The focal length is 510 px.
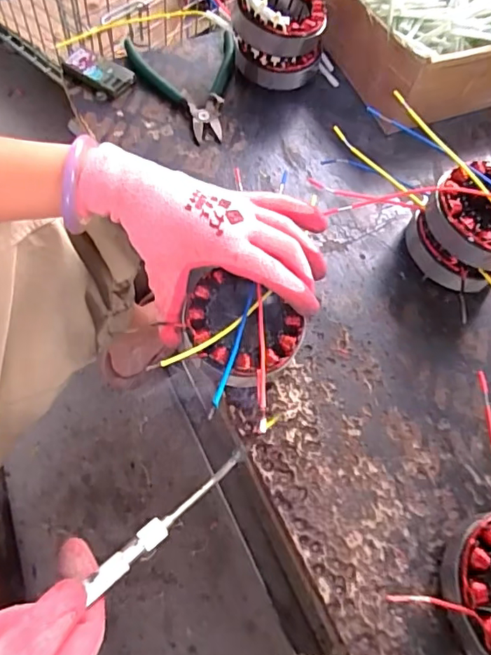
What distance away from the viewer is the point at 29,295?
44.9cm

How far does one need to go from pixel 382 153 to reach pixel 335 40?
14.1 cm

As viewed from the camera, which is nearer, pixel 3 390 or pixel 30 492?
pixel 3 390

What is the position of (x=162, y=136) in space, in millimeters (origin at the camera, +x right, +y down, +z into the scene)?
(-79, -185, 462)

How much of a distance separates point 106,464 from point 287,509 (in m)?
0.612

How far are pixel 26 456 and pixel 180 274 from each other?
26.69 inches

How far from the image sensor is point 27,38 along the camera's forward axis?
3.482ft

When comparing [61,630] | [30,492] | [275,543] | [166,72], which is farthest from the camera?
[30,492]

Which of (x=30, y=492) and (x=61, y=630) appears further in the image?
(x=30, y=492)

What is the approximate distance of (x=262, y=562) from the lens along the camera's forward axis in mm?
722

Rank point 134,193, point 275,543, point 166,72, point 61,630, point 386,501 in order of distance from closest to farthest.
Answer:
point 61,630 < point 134,193 < point 386,501 < point 166,72 < point 275,543

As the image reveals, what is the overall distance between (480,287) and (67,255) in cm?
35.3

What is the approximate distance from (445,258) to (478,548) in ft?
0.661

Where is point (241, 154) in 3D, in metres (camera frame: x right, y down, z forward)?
(-0.004, -0.168, 0.464)

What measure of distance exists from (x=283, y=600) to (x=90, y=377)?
0.459 meters

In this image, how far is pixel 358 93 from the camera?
0.500 meters

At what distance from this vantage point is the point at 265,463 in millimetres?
367

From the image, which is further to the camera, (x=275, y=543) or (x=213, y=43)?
(x=275, y=543)

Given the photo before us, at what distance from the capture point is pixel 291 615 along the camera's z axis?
2.276 feet

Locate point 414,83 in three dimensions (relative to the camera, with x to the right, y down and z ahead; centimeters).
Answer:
(15.2, -22.2, 43.2)

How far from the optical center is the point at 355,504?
363 millimetres

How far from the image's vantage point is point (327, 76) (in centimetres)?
51.1

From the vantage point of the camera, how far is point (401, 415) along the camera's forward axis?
39.1cm
